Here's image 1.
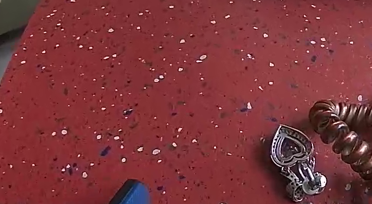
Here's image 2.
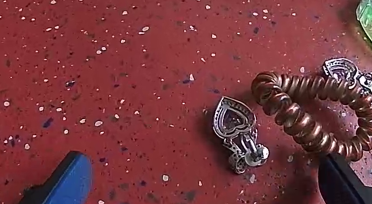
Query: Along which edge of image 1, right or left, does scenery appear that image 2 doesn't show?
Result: left
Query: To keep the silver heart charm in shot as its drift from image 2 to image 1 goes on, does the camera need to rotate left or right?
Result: right
